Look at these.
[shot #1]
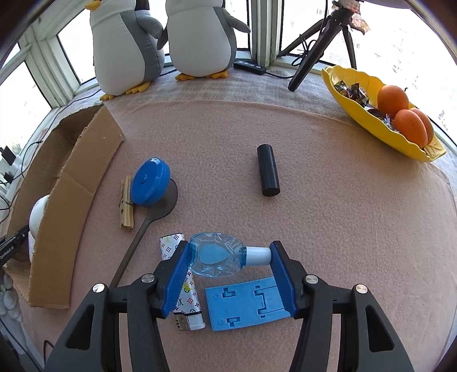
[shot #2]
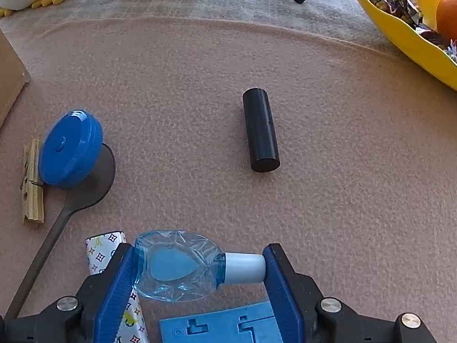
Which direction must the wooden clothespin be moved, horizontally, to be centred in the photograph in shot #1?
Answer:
Right
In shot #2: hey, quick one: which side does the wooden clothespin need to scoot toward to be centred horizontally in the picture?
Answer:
Right
